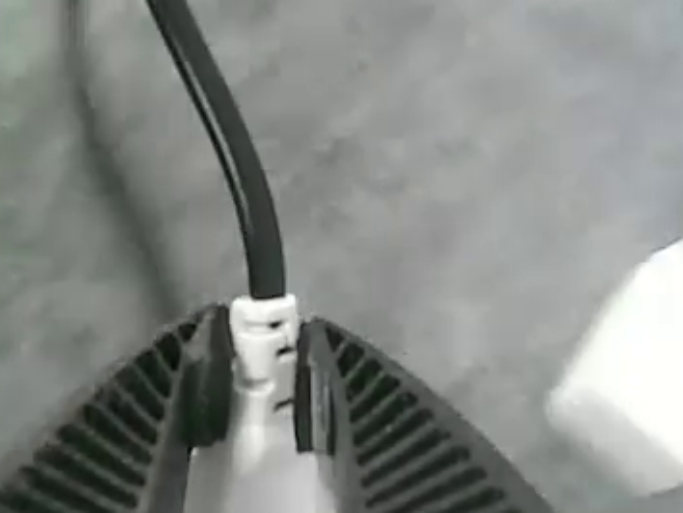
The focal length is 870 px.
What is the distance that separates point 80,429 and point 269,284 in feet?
0.13

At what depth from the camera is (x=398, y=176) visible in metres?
0.21

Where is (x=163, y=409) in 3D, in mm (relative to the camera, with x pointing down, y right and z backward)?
(19, -22, -111)

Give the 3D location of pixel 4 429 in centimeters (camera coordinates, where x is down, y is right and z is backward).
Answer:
(3.2, -6.4, -16.7)

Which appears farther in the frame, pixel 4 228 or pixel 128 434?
pixel 4 228

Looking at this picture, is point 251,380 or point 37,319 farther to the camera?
point 37,319

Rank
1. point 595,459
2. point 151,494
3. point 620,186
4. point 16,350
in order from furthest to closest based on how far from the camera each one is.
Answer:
point 620,186 → point 595,459 → point 16,350 → point 151,494

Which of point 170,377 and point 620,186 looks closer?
point 170,377

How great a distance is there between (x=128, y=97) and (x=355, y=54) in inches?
2.27

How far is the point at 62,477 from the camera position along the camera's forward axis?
95mm

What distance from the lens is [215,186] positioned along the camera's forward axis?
7.65 inches

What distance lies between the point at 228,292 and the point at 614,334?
0.08 metres

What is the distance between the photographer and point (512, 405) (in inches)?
7.57

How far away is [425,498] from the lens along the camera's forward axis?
3.80 inches

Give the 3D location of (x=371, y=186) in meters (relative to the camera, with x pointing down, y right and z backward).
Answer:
(-0.017, 0.007, -0.204)

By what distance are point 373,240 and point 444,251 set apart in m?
0.02

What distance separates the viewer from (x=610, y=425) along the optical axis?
0.581 feet

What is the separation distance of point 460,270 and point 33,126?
0.10 m

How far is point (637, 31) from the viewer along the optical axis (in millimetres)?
242

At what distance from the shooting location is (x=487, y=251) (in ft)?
0.67

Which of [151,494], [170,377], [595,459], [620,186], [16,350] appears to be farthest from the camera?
[620,186]

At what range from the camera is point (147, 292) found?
0.18 metres

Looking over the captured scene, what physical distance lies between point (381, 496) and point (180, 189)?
111 millimetres
